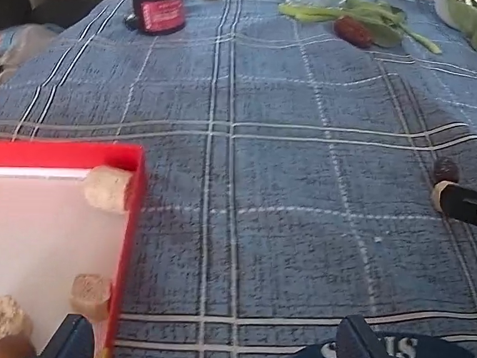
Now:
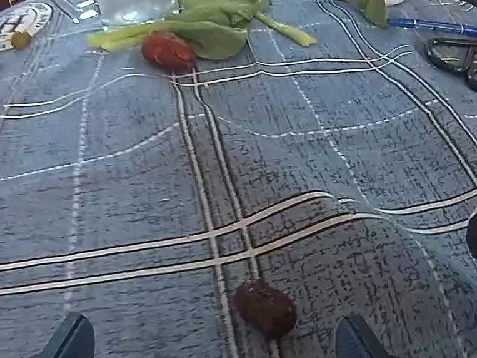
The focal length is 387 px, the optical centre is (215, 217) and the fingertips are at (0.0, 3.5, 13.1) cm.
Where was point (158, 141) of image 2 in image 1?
[368, 83]
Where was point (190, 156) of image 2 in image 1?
[391, 95]
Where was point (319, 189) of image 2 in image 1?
[466, 123]
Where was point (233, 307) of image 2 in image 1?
[429, 169]
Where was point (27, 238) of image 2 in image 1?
[287, 113]
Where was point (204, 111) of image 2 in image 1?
[397, 73]
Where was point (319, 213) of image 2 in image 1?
[466, 132]
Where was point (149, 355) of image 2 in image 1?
[389, 181]
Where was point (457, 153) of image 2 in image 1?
out of view
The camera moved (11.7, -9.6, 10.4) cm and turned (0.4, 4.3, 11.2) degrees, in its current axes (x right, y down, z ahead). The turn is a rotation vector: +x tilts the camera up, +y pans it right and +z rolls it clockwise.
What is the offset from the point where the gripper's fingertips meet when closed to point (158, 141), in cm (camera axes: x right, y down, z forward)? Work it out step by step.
Match in image 1: (368, 83)
Lens distortion: too large to triangulate
Depth by eye: about 21.1 cm
Right of the camera = (x - centre x) * depth / focal length = (158 - 215) * 21.1 / 387 = -3.1 cm
Down from the camera = (y - centre y) * depth / focal length = (141 - 217) * 21.1 / 387 = -4.1 cm
From the fingertips = (right, down, depth) - fingertips = (-3.1, -4.1, 21.1) - (0.0, 3.5, 13.1) = (-3.1, -7.6, 8.0) cm
Is that point where the fingertips would close? no
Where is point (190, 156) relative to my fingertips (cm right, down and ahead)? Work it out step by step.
Match in image 1: (391, 95)
Lens distortion: too large to triangulate
Depth by eye: about 19.7 cm
Right of the camera = (x - centre x) * depth / focal length = (190 - 215) * 19.7 / 387 = -1.3 cm
Down from the camera = (y - centre y) * depth / focal length = (156 - 217) * 19.7 / 387 = -3.1 cm
From the fingertips = (right, down, depth) - fingertips = (-1.3, -3.1, 19.7) - (0.0, 3.5, 13.1) = (-1.3, -6.6, 6.6) cm
Is that point where the fingertips would close? no
